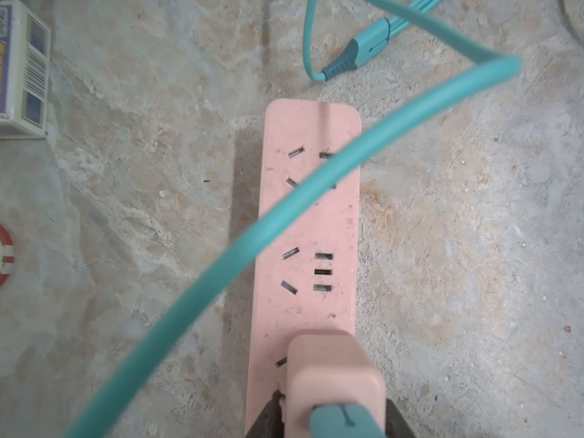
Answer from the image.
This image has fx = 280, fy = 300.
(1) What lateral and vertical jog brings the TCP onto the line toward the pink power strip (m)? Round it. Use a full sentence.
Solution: The lateral and vertical move bringing the gripper in line with the pink power strip is 0.01 m left and 0.03 m up.
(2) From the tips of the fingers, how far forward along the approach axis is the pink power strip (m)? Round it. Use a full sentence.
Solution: Along where the gripper points, the separation between its tips and the pink power strip is 0.04 m.
